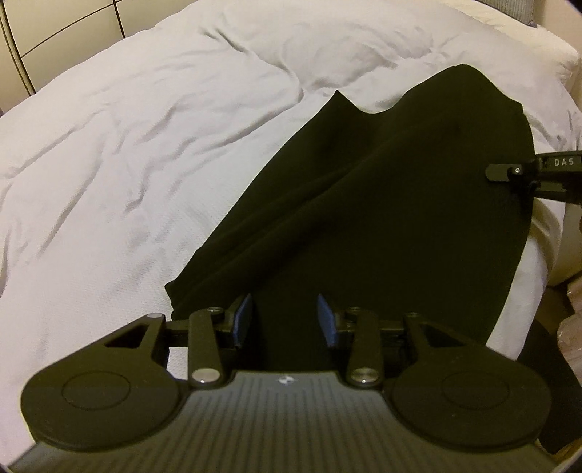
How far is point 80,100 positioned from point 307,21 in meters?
0.54

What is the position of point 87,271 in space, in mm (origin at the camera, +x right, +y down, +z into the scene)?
(-198, 32, 208)

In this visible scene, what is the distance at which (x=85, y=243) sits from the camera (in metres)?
0.23

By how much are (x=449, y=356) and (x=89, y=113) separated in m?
0.61

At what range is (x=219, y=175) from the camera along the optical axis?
0.880 feet

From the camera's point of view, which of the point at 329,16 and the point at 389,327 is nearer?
the point at 389,327

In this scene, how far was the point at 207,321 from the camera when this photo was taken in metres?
0.09

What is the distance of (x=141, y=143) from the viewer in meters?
0.31

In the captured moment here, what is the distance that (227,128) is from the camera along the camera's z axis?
31.3 centimetres

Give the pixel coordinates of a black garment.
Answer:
(382, 204)

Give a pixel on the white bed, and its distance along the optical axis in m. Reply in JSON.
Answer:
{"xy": [146, 146], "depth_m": 0.306}

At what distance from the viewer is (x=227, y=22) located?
19.43 inches

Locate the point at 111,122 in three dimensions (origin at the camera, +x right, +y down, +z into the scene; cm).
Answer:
(-30.0, -19.7, 34.9)

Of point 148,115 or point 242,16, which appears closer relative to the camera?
point 148,115

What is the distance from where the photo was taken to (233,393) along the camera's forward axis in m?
0.05

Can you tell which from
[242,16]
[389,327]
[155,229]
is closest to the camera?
[389,327]

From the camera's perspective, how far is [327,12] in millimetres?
442

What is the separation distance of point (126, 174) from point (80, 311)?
0.572 feet

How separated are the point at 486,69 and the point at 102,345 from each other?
695mm
